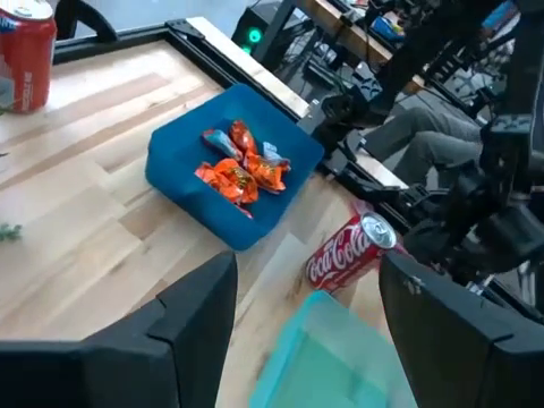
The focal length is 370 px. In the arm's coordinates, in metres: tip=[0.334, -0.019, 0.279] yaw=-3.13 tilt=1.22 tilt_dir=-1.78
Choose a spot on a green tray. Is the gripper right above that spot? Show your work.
Green tray: at (328, 357)
Spot straight below the gripper: below the picture
Gap right in the picture ≈ 0.223 m
Gap up in the picture ≈ 0.133 m
Picture right, in the arm's axes = (cos(yaw), sin(yaw)) = (cos(-3.13), sin(-3.13)) = (-1.000, -0.012)
Picture up, in the arm's axes = (-sin(yaw), cos(yaw)) = (0.012, -1.000)
Move = gap right × picture right + gap up × picture up = 0.223 × (-1.000, -0.012) + 0.133 × (0.012, -1.000) = (-0.221, -0.136) m
Goal = tip + move = (0.334, -0.019) + (-0.221, -0.136) = (0.113, -0.155) m
Length of the move = √((-0.221)² + (-0.136)²) = 0.259 m
Lined up (within 0.02 m)? 0.259 ≥ 0.02, so no
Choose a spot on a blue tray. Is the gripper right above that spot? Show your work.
Blue tray: at (237, 176)
Spot straight below the gripper: below the picture
Gap right in the picture ≈ 0.060 m
Gap up in the picture ≈ 0.340 m
Picture right, in the arm's axes = (cos(yaw), sin(yaw)) = (cos(-3.13), sin(-3.13)) = (-1.000, -0.012)
Picture up, in the arm's axes = (-sin(yaw), cos(yaw)) = (0.012, -1.000)
Move = gap right × picture right + gap up × picture up = 0.060 × (-1.000, -0.012) + 0.340 × (0.012, -1.000) = (-0.056, -0.341) m
Goal = tip + move = (0.334, -0.019) + (-0.056, -0.341) = (0.278, -0.360) m
Length of the move = √((-0.056)² + (-0.341)²) = 0.346 m
Lined up (within 0.02 m)? 0.346 ≥ 0.02, so no
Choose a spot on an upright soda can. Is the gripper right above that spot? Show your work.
Upright soda can: at (18, 48)
Spot straight below the gripper: below the picture
Gap right in the picture ≈ -0.215 m
Gap up in the picture ≈ 0.318 m
Picture right, in the arm's axes = (cos(yaw), sin(yaw)) = (cos(-3.13), sin(-3.13)) = (-1.000, -0.012)
Picture up, in the arm's axes = (-sin(yaw), cos(yaw)) = (0.012, -1.000)
Move = gap right × picture right + gap up × picture up = -0.215 × (-1.000, -0.012) + 0.318 × (0.012, -1.000) = (0.219, -0.315) m
Goal = tip + move = (0.334, -0.019) + (0.219, -0.315) = (0.553, -0.334) m
Length of the move = √(0.219² + (-0.315)²) = 0.384 m
Lined up (within 0.02 m)? 0.384 ≥ 0.02, so no
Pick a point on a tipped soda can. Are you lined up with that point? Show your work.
Tipped soda can: at (350, 252)
Spot straight below the gripper: below the picture
Gap right in the picture ≈ 0.198 m
Gap up in the picture ≈ 0.222 m
Picture right, in the arm's axes = (cos(yaw), sin(yaw)) = (cos(-3.13), sin(-3.13)) = (-1.000, -0.012)
Picture up, in the arm's axes = (-sin(yaw), cos(yaw)) = (0.012, -1.000)
Move = gap right × picture right + gap up × picture up = 0.198 × (-1.000, -0.012) + 0.222 × (0.012, -1.000) = (-0.195, -0.224) m
Goal = tip + move = (0.334, -0.019) + (-0.195, -0.224) = (0.139, -0.243) m
Length of the move = √((-0.195)² + (-0.224)²) = 0.297 m
Lined up (within 0.02 m)? 0.297 ≥ 0.02, so no
